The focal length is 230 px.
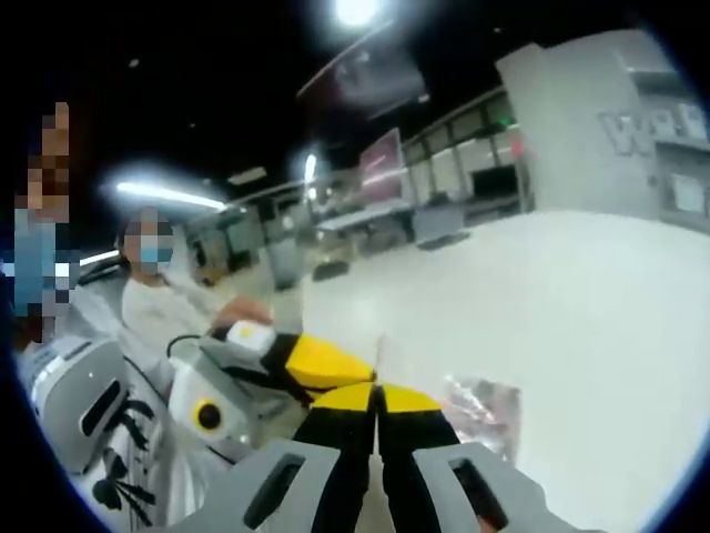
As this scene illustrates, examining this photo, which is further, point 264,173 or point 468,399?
point 264,173

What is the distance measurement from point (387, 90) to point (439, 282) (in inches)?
23.56

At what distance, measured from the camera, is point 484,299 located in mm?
296

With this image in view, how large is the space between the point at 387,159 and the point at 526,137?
7.965 ft

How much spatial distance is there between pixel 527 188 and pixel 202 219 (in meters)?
5.403

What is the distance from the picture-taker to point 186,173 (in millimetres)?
2708

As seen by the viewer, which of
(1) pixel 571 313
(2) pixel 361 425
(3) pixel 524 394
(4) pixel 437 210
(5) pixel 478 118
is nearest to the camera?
(2) pixel 361 425

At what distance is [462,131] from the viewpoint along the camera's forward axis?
3.349 metres

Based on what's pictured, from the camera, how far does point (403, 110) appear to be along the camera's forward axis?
22.24 inches

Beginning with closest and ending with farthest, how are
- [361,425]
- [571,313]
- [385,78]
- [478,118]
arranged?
1. [361,425]
2. [571,313]
3. [385,78]
4. [478,118]

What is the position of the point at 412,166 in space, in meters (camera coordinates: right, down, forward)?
(0.891, -2.391, 4.642)

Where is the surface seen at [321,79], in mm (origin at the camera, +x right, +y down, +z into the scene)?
(-198, -786, 678)

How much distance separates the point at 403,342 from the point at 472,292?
0.474ft

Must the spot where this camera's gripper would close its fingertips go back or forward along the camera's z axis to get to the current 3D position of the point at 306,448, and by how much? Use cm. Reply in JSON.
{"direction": "back", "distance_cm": 7.2}

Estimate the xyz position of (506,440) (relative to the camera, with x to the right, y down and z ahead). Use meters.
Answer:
(0.086, 0.103, 0.104)

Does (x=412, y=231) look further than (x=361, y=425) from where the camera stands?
Yes

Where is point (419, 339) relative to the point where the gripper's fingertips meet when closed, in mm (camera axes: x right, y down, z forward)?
(43, 14, 123)

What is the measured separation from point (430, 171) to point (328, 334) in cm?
474.2

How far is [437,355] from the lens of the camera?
0.214 m

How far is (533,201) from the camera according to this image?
7.129 ft

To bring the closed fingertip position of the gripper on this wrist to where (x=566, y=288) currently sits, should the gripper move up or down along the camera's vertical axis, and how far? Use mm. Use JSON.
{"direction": "up", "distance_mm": 39}

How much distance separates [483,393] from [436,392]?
39 millimetres

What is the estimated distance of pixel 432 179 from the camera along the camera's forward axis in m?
4.356

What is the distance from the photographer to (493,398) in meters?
0.137

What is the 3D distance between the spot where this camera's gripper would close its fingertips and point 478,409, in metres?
0.073

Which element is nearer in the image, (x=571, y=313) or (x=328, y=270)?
(x=571, y=313)

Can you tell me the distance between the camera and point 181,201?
10.205ft
